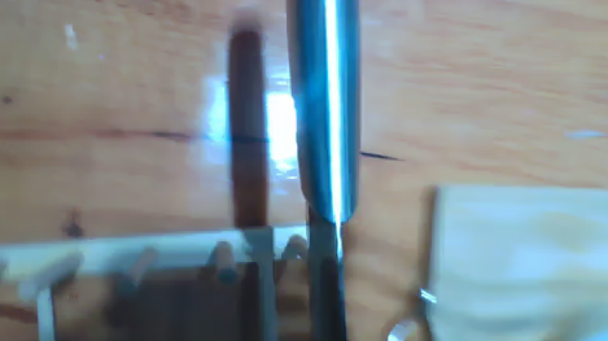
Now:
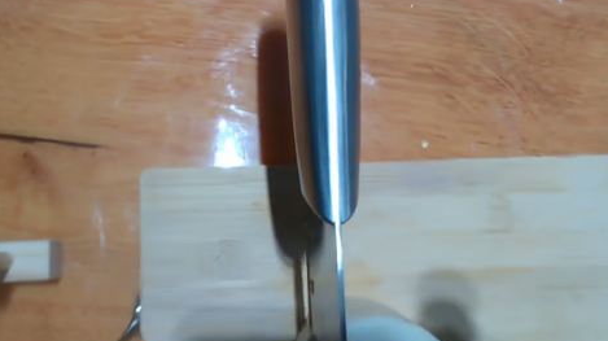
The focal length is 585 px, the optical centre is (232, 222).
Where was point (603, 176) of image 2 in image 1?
out of view
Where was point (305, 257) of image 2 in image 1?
hidden
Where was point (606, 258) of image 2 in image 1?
out of view
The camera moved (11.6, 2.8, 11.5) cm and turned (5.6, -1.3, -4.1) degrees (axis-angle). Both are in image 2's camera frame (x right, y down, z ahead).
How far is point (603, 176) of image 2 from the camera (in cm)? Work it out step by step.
Match in image 1: out of view, so can't triangulate
Estimated depth ≈ 29.0 cm
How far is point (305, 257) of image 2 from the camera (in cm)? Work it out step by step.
Match in image 1: hidden, so can't triangulate
Estimated depth ≈ 28.5 cm
